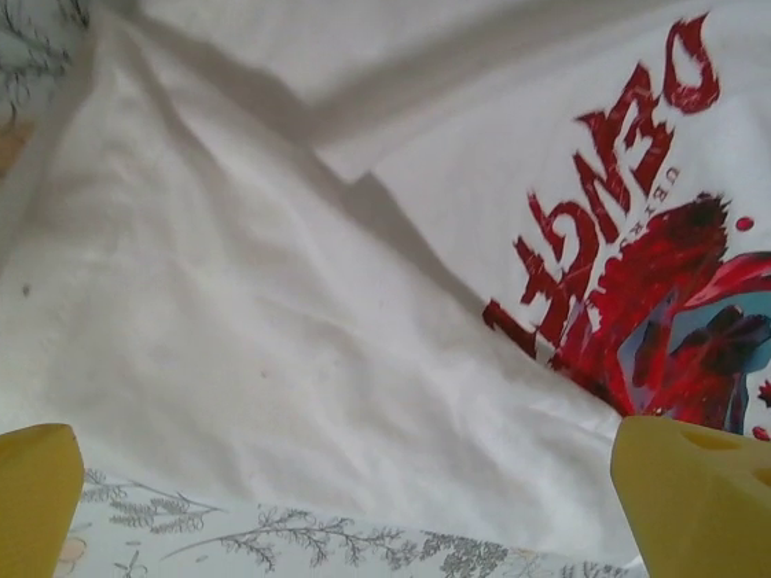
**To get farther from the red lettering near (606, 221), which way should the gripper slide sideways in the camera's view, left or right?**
left

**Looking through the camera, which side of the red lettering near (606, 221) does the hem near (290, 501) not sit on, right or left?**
right

